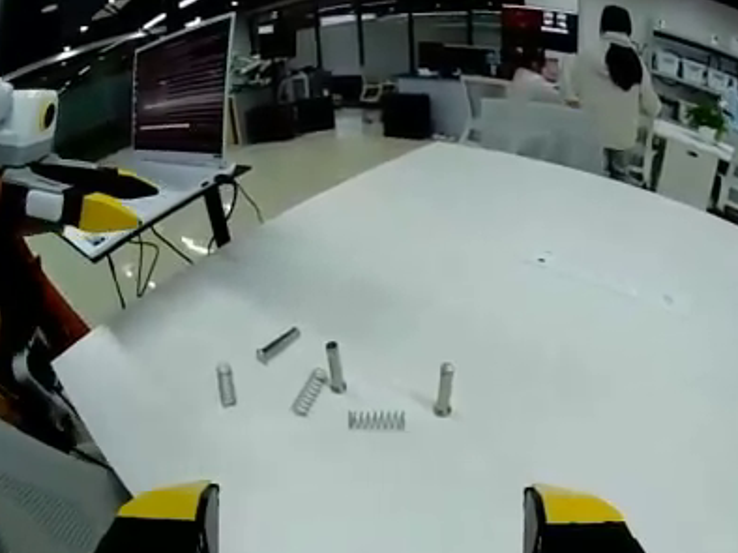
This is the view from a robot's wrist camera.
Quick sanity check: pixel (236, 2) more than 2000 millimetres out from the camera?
yes

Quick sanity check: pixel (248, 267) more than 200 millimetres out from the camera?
yes

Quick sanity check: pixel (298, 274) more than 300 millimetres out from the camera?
yes

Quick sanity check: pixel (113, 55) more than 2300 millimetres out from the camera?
yes

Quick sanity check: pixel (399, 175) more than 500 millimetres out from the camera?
yes

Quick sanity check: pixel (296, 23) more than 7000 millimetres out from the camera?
no

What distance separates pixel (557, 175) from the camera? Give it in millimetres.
955

